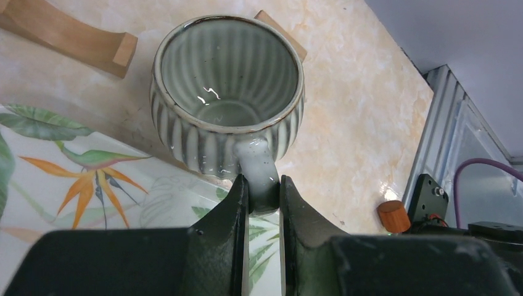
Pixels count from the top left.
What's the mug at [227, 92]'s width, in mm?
About 85 mm.

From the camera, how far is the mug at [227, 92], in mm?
Roughly 196 mm from the viewpoint.

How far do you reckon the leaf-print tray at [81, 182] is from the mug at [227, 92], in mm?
My estimate is 117 mm.

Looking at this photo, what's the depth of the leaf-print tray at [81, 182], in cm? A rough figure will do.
It's 18 cm away.

